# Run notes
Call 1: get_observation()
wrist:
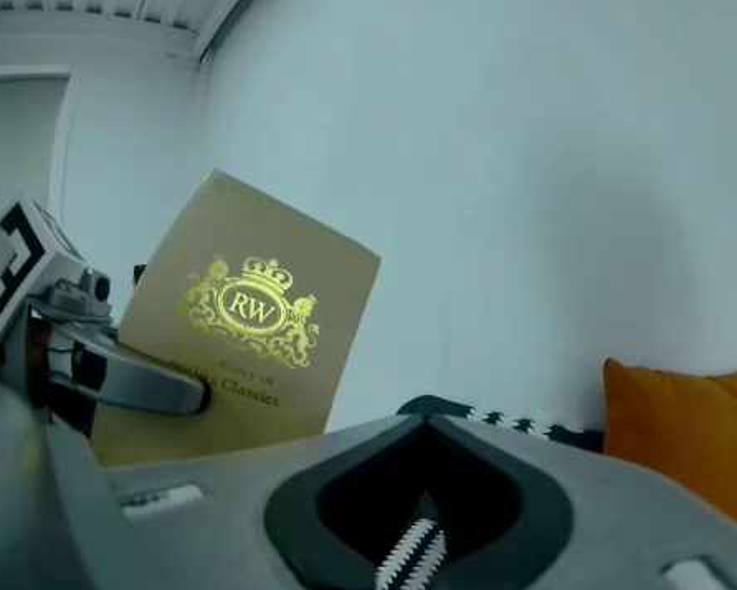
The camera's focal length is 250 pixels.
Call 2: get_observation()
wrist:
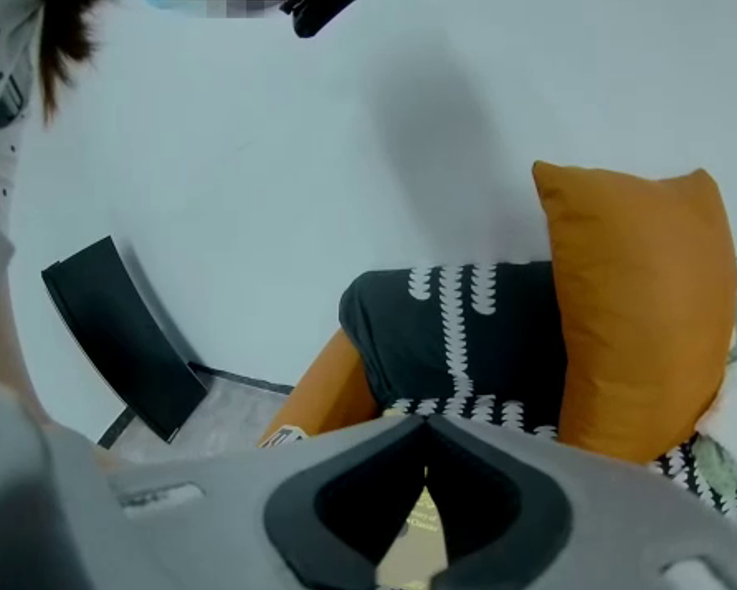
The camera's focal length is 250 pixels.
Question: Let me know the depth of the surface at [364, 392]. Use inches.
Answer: 22.6 inches.

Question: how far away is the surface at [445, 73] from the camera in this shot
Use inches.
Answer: 12.7 inches.

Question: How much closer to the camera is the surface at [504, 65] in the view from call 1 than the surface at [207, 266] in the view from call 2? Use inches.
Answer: 21.2 inches.

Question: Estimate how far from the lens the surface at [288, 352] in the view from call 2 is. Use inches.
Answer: 37.6 inches.

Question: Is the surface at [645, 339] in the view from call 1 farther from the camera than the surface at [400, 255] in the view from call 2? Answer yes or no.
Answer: No.

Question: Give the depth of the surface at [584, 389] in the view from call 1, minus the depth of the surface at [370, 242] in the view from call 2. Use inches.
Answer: -8.4 inches.

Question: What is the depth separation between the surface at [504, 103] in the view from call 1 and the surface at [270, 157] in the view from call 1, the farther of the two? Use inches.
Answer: 23.1 inches.

